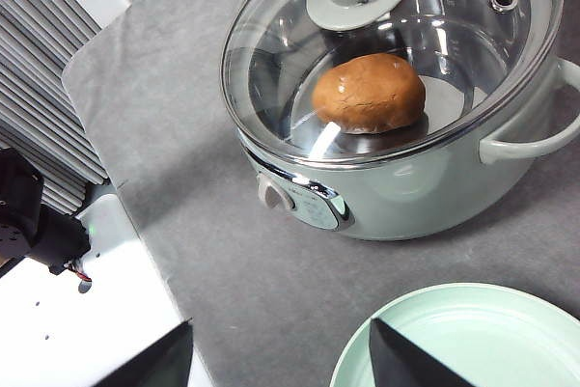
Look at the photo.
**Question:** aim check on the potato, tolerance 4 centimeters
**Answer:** No.

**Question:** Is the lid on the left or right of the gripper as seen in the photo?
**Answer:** Right.

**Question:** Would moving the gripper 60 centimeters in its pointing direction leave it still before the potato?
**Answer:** No.

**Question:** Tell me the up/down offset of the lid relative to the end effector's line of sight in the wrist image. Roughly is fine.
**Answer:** Up by 9 centimeters.

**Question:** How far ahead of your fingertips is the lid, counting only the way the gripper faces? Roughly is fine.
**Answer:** 30 centimeters.

